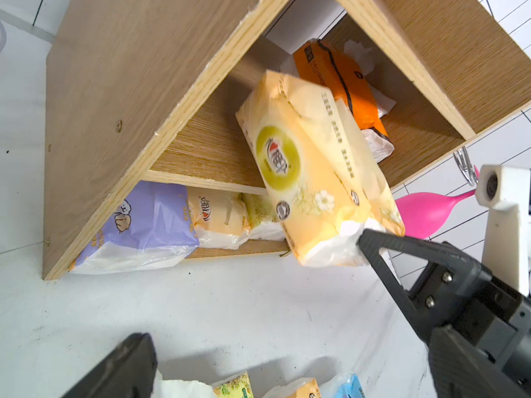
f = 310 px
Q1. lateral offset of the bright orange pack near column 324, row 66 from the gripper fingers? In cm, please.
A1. right 5.3 cm

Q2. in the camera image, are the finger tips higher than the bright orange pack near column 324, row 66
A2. no

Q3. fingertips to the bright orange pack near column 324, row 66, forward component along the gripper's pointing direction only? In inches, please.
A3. 12.7 in

